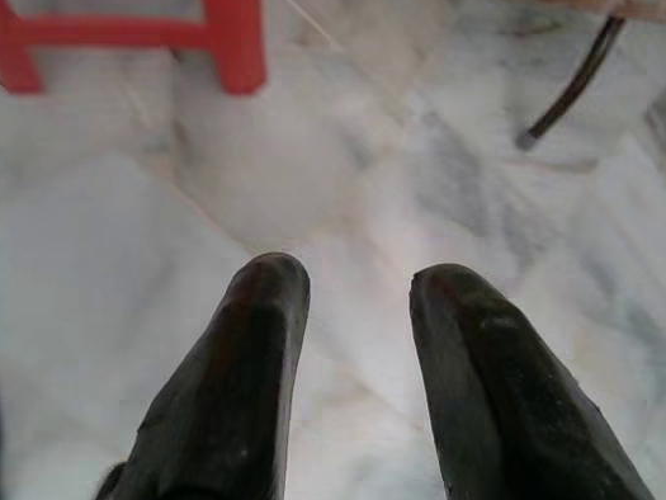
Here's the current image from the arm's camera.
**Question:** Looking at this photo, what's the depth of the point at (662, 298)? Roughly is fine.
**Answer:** It's about 82 cm away.

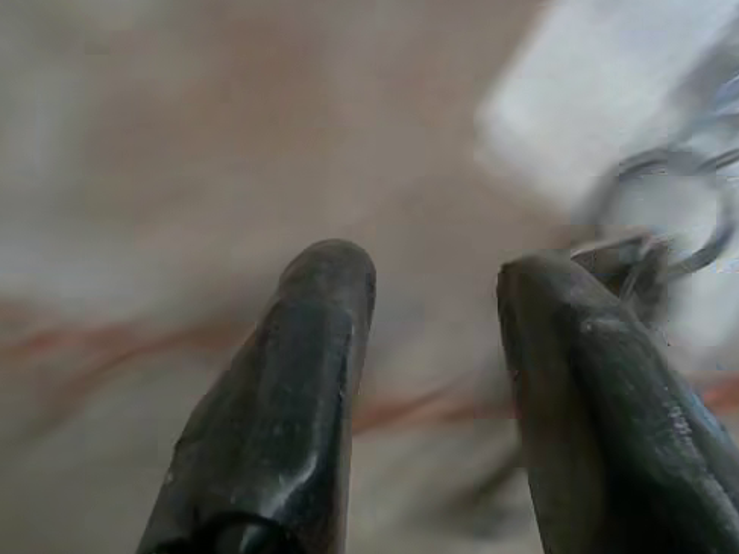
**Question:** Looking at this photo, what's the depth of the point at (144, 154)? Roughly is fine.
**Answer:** It's about 10 cm away.

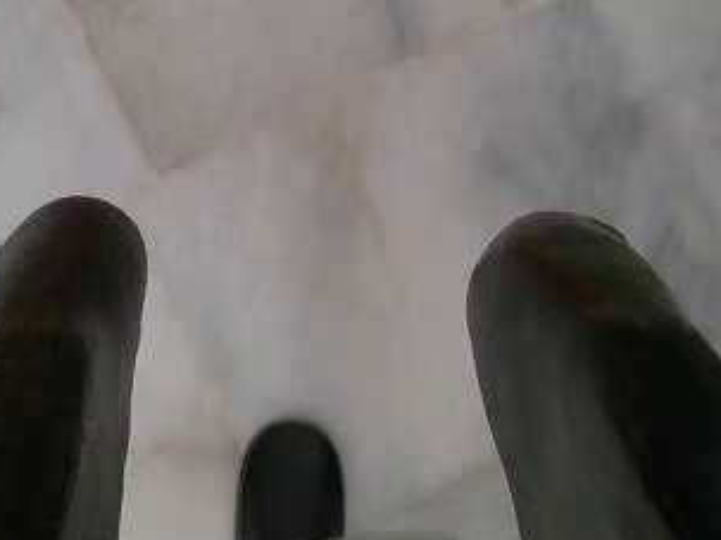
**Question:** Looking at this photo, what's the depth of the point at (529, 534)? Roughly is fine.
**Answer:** It's about 9 cm away.

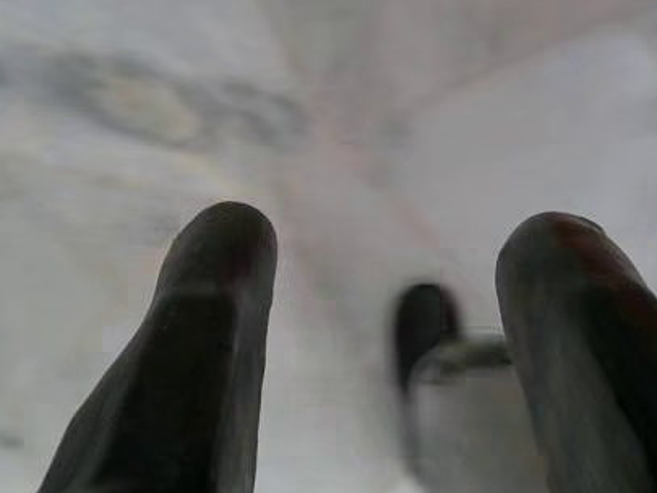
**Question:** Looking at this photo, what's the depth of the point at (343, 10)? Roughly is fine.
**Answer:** It's about 65 cm away.

